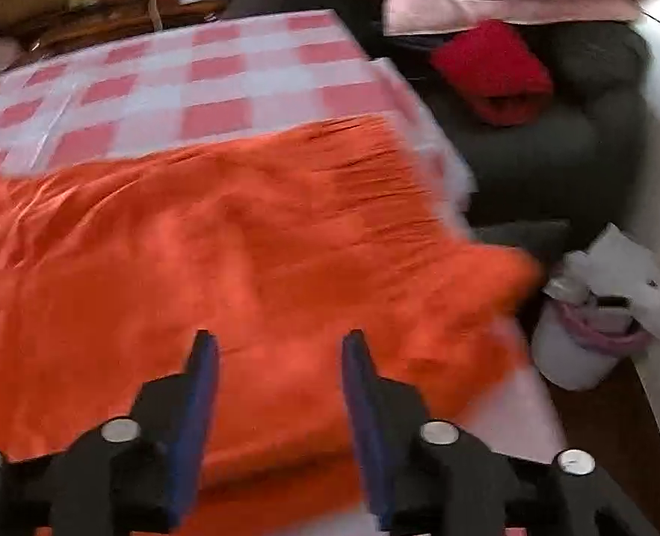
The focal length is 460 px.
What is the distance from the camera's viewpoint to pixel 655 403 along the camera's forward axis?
0.801 m

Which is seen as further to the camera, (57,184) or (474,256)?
(57,184)

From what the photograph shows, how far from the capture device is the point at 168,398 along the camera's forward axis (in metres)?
0.087

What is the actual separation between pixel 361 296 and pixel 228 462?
0.085 metres

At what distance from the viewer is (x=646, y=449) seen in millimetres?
755

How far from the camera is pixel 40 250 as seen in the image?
218 millimetres

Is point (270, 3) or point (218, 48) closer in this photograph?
point (218, 48)

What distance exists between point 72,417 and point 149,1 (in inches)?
50.55

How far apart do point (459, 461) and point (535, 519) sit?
0.021m

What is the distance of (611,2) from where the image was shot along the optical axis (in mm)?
642

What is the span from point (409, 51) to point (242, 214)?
2.259ft

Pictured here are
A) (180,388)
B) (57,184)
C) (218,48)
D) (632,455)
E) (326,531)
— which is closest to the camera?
(180,388)

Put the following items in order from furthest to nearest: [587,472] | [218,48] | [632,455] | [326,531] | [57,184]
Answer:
[632,455]
[218,48]
[57,184]
[326,531]
[587,472]

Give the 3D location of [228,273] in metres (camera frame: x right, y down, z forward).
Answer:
(-0.046, 0.003, 0.207)

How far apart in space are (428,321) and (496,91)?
631 millimetres

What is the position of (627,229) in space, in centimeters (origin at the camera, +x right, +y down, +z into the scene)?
(65.9, -6.9, 86.3)

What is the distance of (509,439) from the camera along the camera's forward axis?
0.163 meters

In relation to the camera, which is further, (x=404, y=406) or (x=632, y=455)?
(x=632, y=455)

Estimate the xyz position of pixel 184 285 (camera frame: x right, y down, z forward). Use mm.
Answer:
(-67, 8, 205)

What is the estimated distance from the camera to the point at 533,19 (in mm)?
699

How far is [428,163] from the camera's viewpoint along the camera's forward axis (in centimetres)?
64.4

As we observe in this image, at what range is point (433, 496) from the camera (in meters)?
0.070

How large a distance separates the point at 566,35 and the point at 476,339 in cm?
81.3
